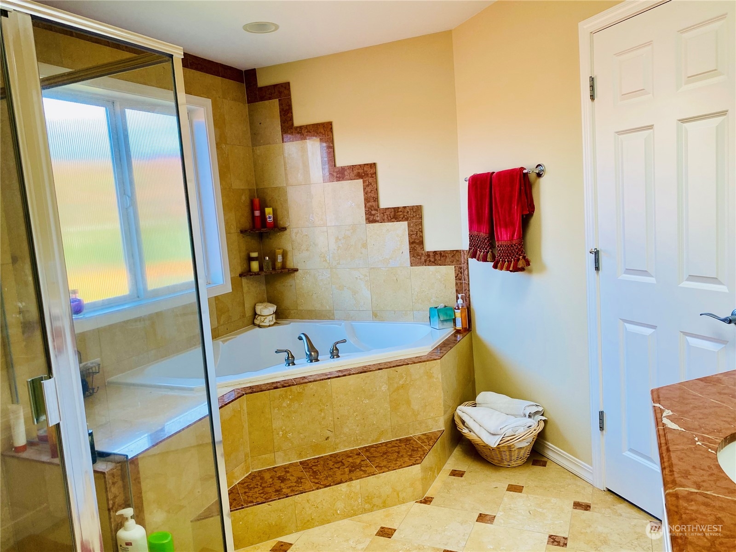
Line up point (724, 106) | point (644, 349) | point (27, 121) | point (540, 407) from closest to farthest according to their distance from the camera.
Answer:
1. point (27, 121)
2. point (724, 106)
3. point (644, 349)
4. point (540, 407)

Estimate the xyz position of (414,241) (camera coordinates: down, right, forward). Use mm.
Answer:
(-219, 294, 3484)

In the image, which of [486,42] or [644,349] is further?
[486,42]

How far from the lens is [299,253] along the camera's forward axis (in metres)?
3.79

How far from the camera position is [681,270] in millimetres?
2029

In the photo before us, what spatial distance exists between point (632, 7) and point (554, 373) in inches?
65.4

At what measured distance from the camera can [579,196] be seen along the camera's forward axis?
8.13 ft

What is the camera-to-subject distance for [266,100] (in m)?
3.72

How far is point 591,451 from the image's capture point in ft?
8.50

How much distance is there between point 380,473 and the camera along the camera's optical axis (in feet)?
8.19

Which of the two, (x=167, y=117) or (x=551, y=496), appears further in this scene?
(x=551, y=496)

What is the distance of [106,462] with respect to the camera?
4.63ft

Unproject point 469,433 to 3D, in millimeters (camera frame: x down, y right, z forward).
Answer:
(797, 515, 2795)

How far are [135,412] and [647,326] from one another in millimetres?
1897

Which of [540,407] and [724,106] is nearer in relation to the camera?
[724,106]

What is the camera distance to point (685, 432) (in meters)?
1.07

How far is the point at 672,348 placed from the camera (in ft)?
6.89

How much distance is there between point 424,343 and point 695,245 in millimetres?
1412

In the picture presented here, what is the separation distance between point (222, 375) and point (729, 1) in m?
3.02

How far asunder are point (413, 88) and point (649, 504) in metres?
2.52

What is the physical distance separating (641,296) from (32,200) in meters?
2.09

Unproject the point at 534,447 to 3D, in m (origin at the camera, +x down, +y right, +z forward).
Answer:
(0.93, 0.91, 3.00)

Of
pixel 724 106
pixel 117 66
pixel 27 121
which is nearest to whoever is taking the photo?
pixel 27 121
